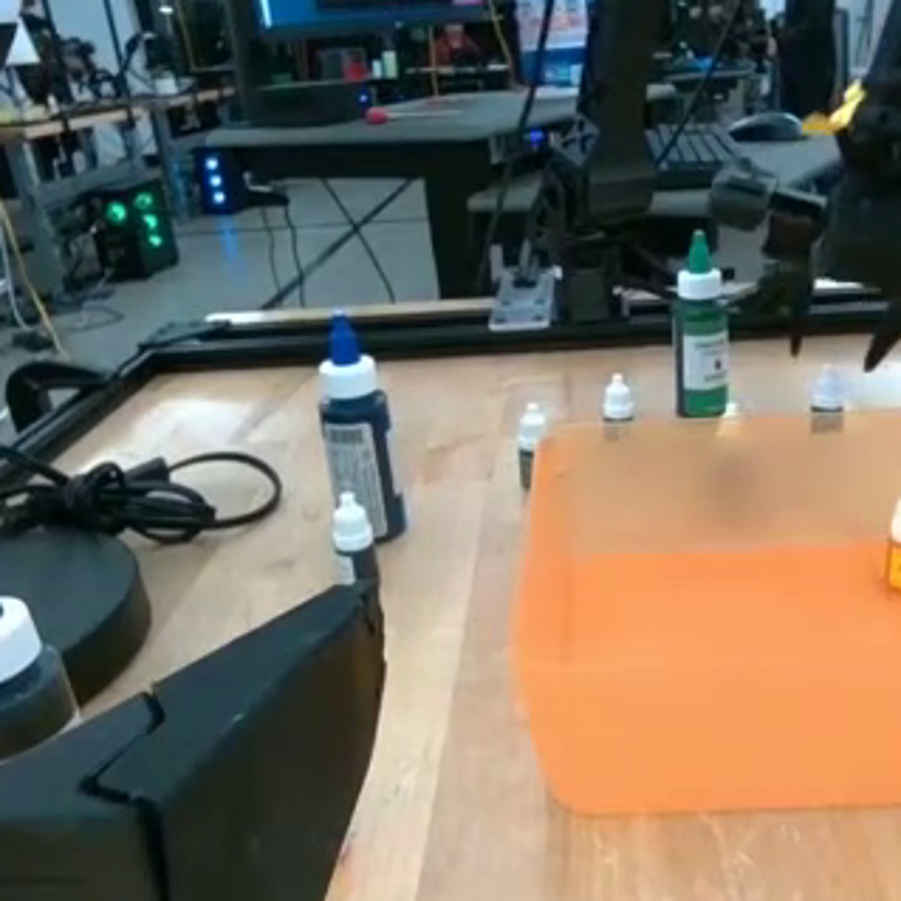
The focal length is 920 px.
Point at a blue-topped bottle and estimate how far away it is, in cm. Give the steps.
Location: (354, 402)
Endpoints: (339, 312), (373, 532)
Apparent size = sqrt((373 - 339)^2 + (532 - 312)^2) = 223 px
True size: about 11.6 cm
Distance = focal length * true size / apparent size = 920 * 11.6 / 223 = 47.9 cm
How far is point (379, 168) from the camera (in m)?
1.124
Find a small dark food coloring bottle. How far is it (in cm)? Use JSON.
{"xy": [1, 696], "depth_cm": 24.5}
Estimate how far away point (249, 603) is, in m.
0.426
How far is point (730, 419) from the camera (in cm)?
41.6
